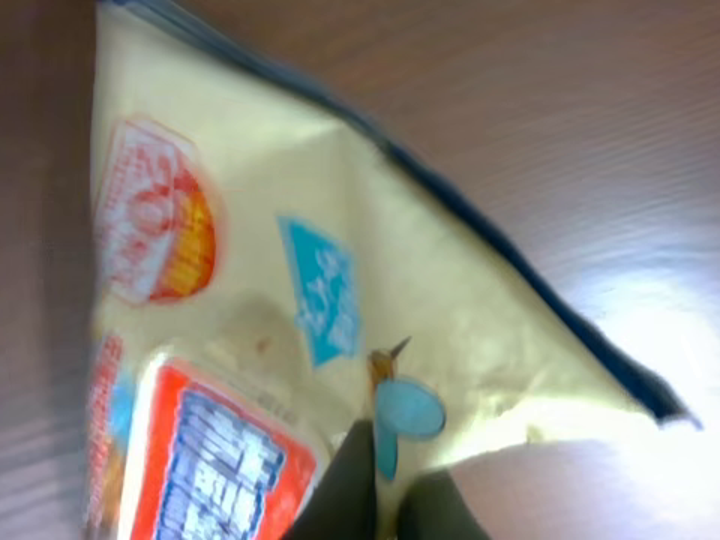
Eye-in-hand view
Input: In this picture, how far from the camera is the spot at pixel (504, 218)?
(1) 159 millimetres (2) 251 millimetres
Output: 1
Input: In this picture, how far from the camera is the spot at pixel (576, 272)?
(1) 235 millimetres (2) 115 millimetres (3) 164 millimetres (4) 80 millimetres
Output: 3
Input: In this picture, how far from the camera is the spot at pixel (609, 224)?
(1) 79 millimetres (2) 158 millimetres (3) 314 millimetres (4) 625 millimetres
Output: 2
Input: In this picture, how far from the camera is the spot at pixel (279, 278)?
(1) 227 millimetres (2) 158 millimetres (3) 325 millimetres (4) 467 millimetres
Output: 2
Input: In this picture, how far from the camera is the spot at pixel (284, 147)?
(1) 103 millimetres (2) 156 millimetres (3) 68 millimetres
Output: 2
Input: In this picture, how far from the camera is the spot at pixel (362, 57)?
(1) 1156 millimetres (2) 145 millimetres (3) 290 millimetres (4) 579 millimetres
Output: 2
